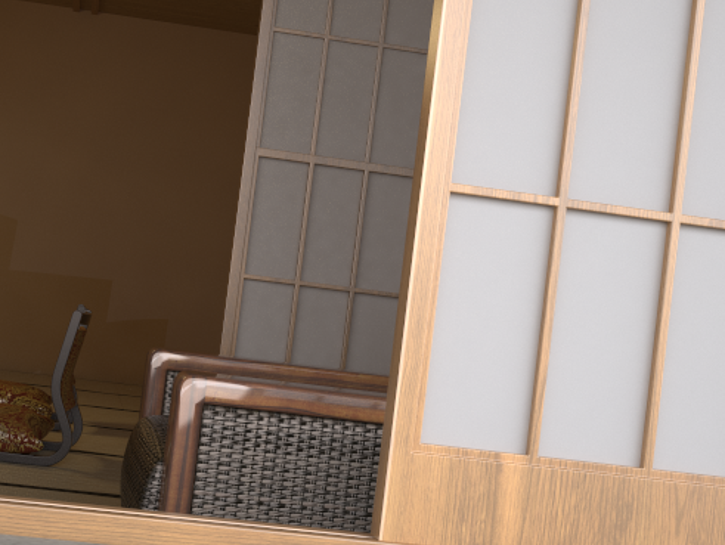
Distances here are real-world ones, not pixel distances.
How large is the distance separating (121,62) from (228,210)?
1.25m

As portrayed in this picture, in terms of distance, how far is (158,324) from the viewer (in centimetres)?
889

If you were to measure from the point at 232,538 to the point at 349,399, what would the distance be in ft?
1.86

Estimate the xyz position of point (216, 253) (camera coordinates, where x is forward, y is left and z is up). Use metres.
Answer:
(8.98, 1.01, 0.13)

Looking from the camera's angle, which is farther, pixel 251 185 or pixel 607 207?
pixel 251 185

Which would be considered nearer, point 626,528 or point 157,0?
point 626,528

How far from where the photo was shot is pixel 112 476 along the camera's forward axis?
4416mm

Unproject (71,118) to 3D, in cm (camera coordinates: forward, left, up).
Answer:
(877, 198, 105)

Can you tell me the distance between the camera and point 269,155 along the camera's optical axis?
308cm

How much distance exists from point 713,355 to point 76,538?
7.66ft

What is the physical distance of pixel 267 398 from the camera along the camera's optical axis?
6.21 ft

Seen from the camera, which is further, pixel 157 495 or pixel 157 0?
pixel 157 0

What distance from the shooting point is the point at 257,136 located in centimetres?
308

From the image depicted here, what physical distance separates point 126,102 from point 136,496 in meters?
7.10

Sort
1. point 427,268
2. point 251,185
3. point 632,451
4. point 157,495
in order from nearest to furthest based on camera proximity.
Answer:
1. point 427,268
2. point 157,495
3. point 251,185
4. point 632,451

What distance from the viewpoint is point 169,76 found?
8918mm

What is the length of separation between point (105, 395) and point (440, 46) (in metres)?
6.55

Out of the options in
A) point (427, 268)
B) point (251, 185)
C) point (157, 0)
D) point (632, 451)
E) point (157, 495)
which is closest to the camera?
point (427, 268)

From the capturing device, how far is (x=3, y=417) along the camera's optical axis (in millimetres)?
4462

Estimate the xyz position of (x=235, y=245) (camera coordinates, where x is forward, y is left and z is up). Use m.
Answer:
(3.05, 0.30, 0.06)

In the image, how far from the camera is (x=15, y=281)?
8.68 m

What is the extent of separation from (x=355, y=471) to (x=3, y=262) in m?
7.17

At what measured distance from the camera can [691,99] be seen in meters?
1.51
